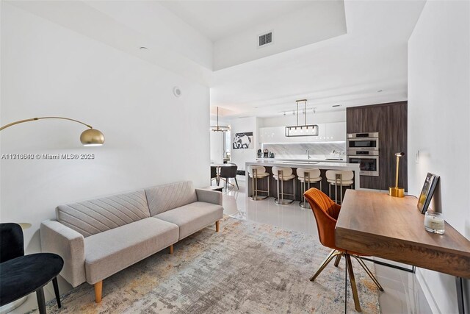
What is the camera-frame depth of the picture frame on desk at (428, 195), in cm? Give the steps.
Edge pixels: (433, 173), (420, 212)
Actual size across the view ≈ 34.3 cm
Apparent size = √((433 - 420)² + (212 - 173)²) = 41 px
Focal length ≈ 200 px
Distance = focal length · actual size / apparent size = 200 · 34.3 / 41 = 167.3 cm
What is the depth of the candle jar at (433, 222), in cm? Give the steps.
Edge pixels: (434, 211), (434, 233)
Actual size across the view ≈ 14.2 cm
Apparent size = 233 - 211 = 22 px
Distance = focal length · actual size / apparent size = 200 · 14.2 / 22 = 129.1 cm
